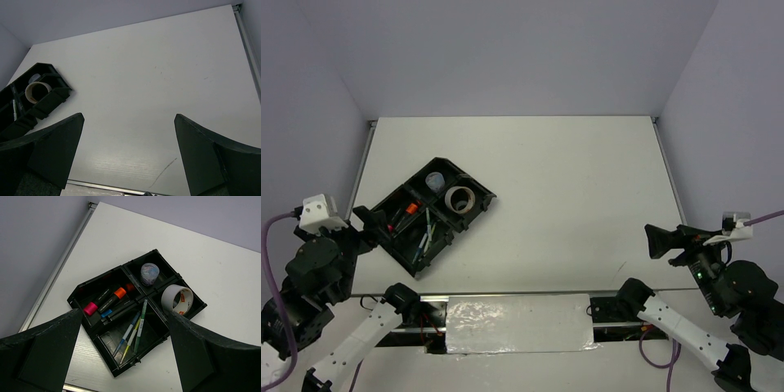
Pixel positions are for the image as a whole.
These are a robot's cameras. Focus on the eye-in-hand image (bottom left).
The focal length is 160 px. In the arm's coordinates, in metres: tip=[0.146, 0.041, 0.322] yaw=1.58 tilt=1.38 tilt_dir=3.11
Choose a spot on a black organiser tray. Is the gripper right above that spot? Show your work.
Black organiser tray: pixel (78, 294)
Where the gripper would land: (106, 355)
Offset right in the image ~ -0.089 m
Offset up in the image ~ 0.155 m
Image right, in the arm's axes = (cos(yaw), sin(yaw)) = (cos(1.58), sin(1.58)) = (-0.009, 1.000)
Image up, in the arm's axes = (-sin(yaw), cos(yaw)) = (-1.000, -0.009)
Move = offset right * image right + offset up * image up = -0.089 * (-0.009, 1.000) + 0.155 * (-1.000, -0.009) = (-0.154, -0.090) m
Goal = tip + move = (0.146, 0.041) + (-0.154, -0.090) = (-0.008, -0.049) m
Length of the move = sqrt((-0.154)**2 + (-0.090)**2) = 0.178 m
Lined up (within 0.02 m)? 0.178 >= 0.02, so no
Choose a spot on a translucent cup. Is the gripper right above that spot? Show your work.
Translucent cup: pixel (149, 273)
Where the gripper would land: (106, 355)
Offset right in the image ~ 0.118 m
Offset up in the image ~ 0.249 m
Image right, in the arm's axes = (cos(yaw), sin(yaw)) = (cos(1.58), sin(1.58)) = (-0.009, 1.000)
Image up, in the arm's axes = (-sin(yaw), cos(yaw)) = (-1.000, -0.009)
Move = offset right * image right + offset up * image up = 0.118 * (-0.009, 1.000) + 0.249 * (-1.000, -0.009) = (-0.250, 0.116) m
Goal = tip + move = (0.146, 0.041) + (-0.250, 0.116) = (-0.104, 0.157) m
Length of the move = sqrt((-0.250)**2 + 0.116**2) = 0.276 m
Lined up (within 0.02 m)? 0.276 >= 0.02, so no
